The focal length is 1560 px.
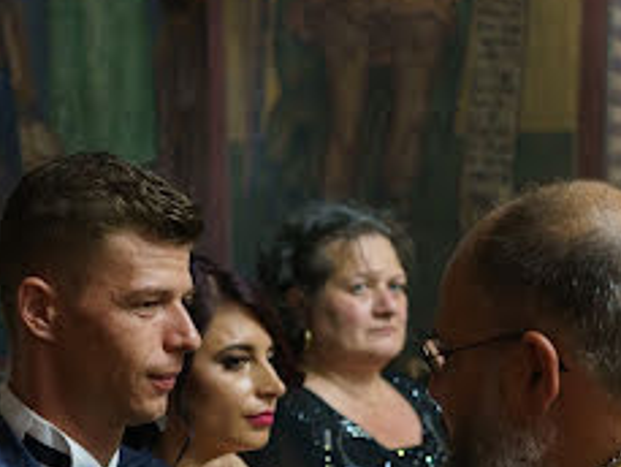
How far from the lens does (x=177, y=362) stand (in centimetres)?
262

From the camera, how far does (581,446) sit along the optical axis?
2.50 m

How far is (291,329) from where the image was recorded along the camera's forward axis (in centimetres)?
468

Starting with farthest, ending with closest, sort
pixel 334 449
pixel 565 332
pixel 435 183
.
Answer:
pixel 435 183 → pixel 334 449 → pixel 565 332

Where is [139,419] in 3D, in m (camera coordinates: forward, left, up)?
(2.60, 0.29, -0.31)

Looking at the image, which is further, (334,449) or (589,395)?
(334,449)

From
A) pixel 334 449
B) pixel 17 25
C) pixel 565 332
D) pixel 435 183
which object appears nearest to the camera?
pixel 565 332

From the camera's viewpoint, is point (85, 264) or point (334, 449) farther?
point (334, 449)

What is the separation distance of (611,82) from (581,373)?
19.8 feet

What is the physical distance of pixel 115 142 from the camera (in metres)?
10.00

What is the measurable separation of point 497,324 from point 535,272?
0.11 m

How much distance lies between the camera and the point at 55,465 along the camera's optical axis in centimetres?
254

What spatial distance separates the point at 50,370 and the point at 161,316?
207 mm

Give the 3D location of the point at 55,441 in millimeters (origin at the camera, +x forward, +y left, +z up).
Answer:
(2538, 418, -341)

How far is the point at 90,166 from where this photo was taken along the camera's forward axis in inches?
102

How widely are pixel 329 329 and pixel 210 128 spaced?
495cm

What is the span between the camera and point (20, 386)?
259 cm

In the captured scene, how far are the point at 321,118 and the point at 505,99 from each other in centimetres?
116

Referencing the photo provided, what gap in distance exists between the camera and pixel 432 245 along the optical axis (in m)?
8.65

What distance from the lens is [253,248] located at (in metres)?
9.36

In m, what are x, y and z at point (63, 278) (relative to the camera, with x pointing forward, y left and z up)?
(2.57, 0.41, -0.07)

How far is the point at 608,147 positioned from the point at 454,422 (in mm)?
5795
